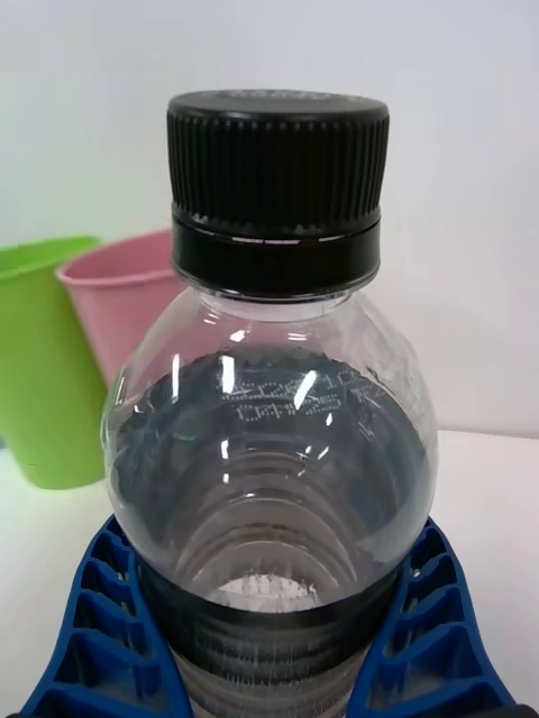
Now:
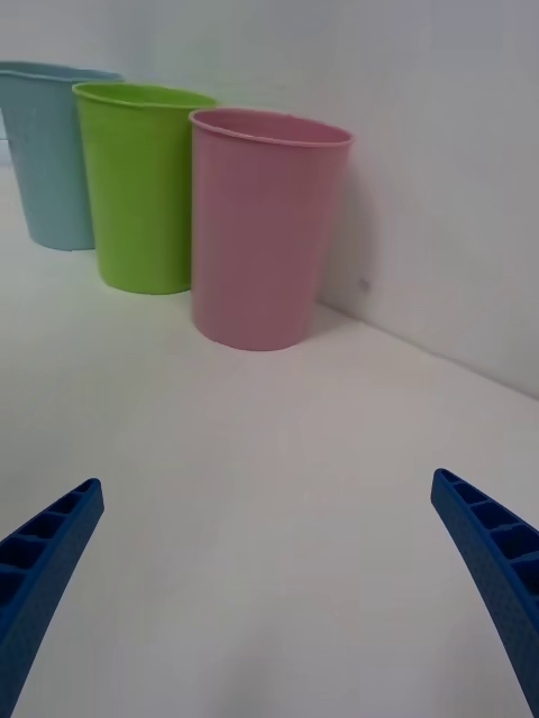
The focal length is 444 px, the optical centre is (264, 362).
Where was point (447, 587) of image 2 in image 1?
out of view
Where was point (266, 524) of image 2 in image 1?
out of view
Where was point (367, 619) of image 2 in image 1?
out of view
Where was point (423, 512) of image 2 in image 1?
out of view
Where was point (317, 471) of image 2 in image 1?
out of view
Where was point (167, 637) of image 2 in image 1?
out of view
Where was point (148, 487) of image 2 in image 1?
out of view
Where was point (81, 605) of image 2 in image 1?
out of view
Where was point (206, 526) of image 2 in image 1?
out of view
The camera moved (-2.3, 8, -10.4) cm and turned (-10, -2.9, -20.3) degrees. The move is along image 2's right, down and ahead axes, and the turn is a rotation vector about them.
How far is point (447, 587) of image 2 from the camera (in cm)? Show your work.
Match in image 1: out of view, so can't triangulate
Depth: about 29.6 cm
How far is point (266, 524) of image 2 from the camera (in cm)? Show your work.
Match in image 1: out of view, so can't triangulate
Depth: about 32.0 cm
